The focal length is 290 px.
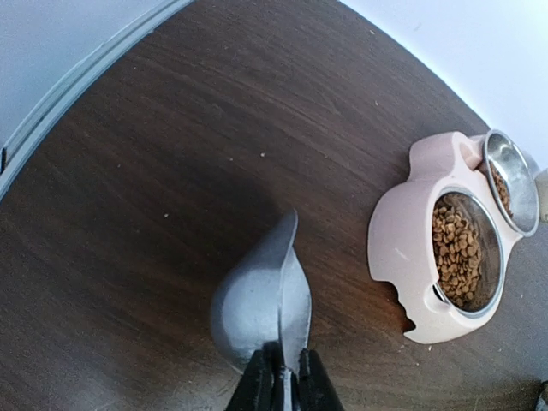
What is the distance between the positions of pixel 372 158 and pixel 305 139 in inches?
2.84

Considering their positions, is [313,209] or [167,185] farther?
[313,209]

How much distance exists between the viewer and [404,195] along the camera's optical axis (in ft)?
0.75

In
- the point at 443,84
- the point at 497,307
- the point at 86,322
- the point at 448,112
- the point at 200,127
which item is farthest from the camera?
the point at 443,84

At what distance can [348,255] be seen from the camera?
222 mm

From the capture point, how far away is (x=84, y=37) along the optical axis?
0.16m

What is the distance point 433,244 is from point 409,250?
0.180ft

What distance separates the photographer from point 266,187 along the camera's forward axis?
212 millimetres

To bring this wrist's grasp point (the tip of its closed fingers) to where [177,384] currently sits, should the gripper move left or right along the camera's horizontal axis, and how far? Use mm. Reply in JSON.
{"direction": "left", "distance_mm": 65}

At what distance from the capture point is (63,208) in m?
0.15

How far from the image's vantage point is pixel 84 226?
0.15 metres

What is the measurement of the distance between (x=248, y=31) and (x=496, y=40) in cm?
39.7

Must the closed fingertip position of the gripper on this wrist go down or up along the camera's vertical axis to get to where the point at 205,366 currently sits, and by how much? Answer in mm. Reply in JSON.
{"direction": "down", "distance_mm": 42}

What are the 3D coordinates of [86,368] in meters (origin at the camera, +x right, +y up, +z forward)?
(-0.118, -0.093, 0.130)

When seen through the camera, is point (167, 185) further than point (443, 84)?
No

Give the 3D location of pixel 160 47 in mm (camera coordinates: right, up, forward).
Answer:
(-109, 150, 214)

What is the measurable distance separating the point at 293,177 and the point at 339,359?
0.14 metres

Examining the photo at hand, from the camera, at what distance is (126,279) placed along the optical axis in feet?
0.51

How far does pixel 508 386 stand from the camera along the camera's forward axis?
0.871ft

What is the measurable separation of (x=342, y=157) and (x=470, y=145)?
0.514 feet

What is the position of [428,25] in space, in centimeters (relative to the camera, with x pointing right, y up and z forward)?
(23.8, 30.6, 35.6)

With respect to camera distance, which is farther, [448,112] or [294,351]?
[448,112]

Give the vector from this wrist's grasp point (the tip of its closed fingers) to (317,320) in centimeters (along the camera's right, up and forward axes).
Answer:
(2.4, -2.3, 10.3)

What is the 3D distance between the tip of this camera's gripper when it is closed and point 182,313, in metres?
0.10

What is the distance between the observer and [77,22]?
0.15m

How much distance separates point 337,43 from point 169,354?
0.36m

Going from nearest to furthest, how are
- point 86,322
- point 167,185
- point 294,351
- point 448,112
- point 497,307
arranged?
1. point 294,351
2. point 86,322
3. point 167,185
4. point 497,307
5. point 448,112
